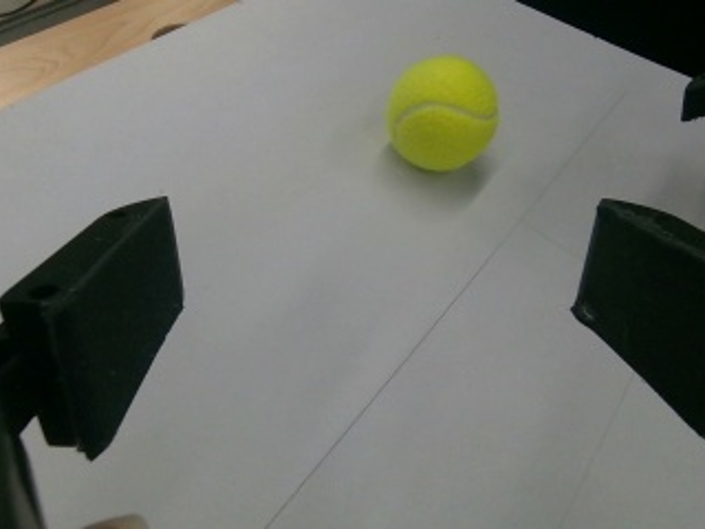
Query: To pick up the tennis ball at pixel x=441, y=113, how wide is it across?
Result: 0.062 m
